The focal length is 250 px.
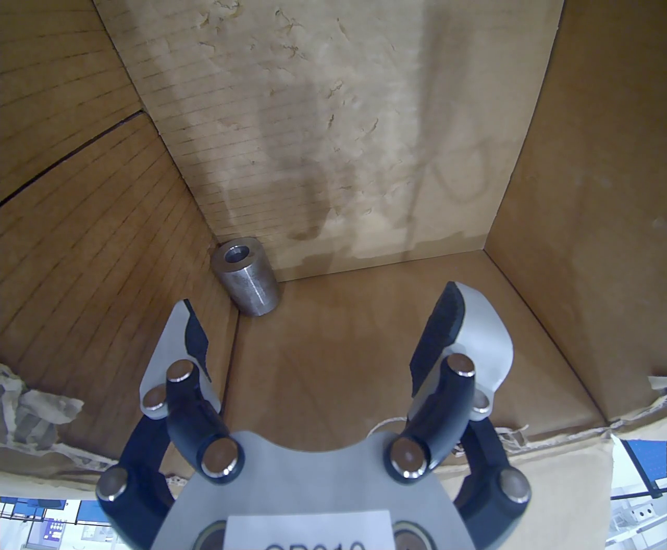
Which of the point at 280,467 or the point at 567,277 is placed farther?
the point at 567,277

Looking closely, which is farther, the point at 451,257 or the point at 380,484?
the point at 451,257

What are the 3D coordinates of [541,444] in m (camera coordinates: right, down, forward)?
(0.128, 0.098, 0.141)

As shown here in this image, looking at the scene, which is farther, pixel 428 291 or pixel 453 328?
pixel 428 291

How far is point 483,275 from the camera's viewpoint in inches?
9.00

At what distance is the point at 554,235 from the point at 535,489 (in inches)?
6.45

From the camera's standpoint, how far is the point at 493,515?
59 mm

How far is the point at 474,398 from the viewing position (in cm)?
7.4

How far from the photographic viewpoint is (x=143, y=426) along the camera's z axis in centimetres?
7.7

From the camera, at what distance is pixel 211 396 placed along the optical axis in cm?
8.1

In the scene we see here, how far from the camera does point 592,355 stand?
15.0 centimetres

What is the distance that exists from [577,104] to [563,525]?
254 mm

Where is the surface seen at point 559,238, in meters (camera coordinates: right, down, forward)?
(0.163, -0.028, 0.166)

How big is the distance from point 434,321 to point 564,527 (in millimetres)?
168

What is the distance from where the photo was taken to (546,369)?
0.17 m

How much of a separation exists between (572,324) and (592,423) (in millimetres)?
61

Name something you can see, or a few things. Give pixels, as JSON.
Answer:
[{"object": "short metal cylinder", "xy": [249, 282]}]

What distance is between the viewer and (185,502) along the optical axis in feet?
0.18
